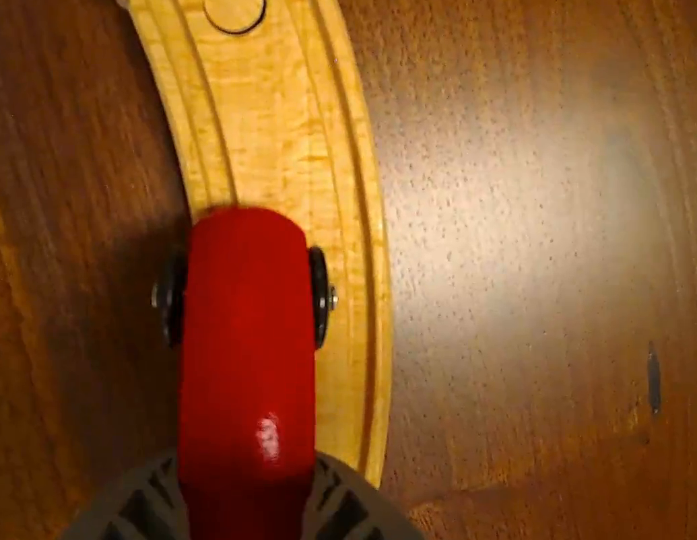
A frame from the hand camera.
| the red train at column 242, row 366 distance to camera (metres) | 0.11 |
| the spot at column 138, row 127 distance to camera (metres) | 0.14 |
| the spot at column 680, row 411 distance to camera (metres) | 0.17 |
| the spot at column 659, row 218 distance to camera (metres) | 0.17 |
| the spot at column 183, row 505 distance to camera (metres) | 0.10 |
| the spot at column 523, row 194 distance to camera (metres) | 0.16 |
